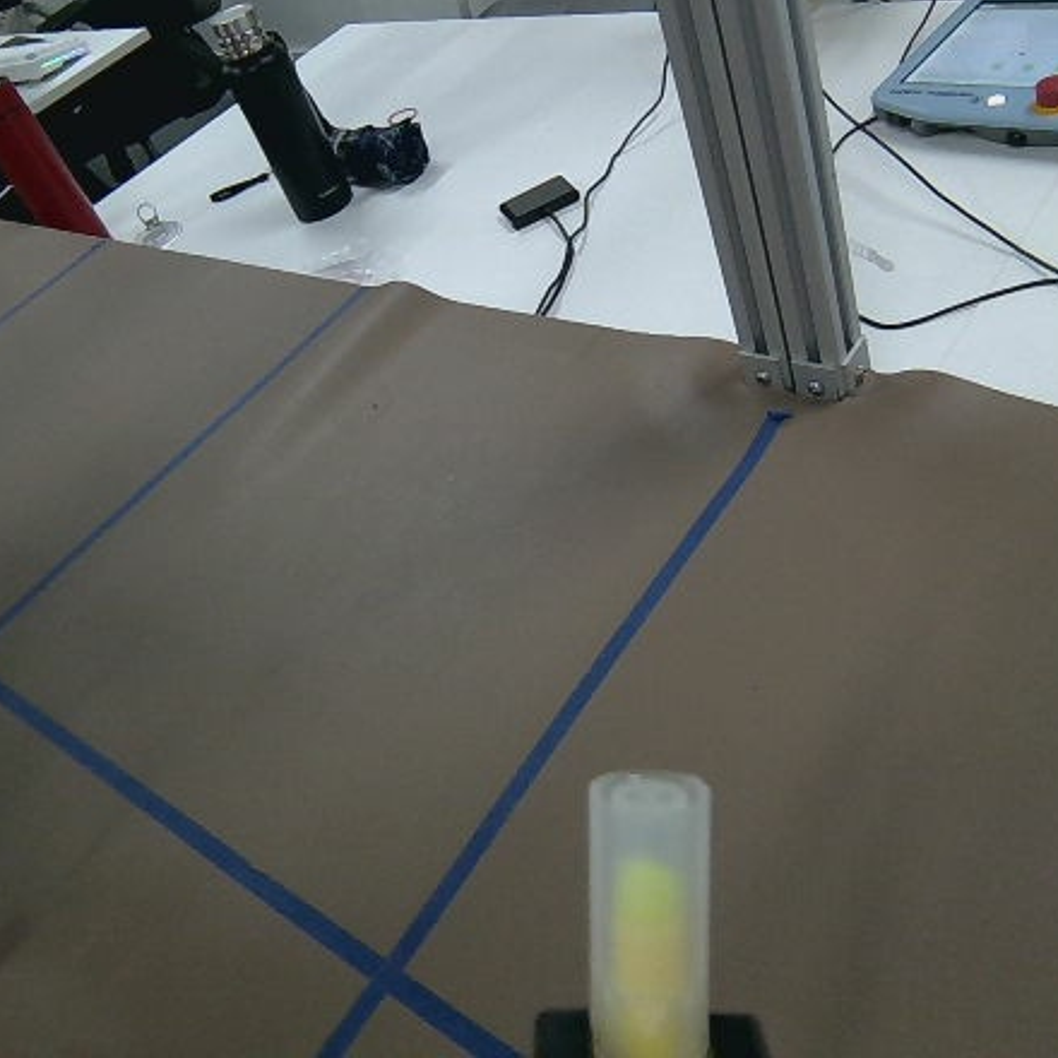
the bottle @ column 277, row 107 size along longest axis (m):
0.230
